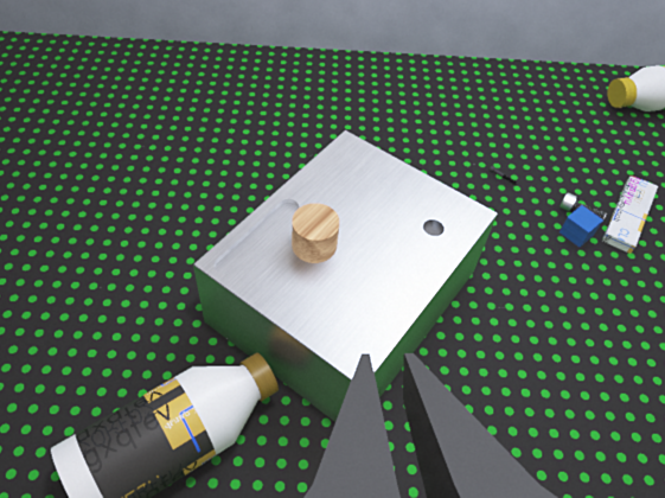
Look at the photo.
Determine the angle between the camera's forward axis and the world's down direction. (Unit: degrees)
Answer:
about 37 degrees
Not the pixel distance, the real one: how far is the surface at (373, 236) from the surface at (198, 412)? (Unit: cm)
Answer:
about 17.0 cm
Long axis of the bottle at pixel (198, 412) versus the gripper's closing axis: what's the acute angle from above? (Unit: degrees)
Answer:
about 35 degrees
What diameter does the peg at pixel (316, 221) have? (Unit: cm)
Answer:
about 3.3 cm
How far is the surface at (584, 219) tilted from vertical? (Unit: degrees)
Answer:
about 89 degrees
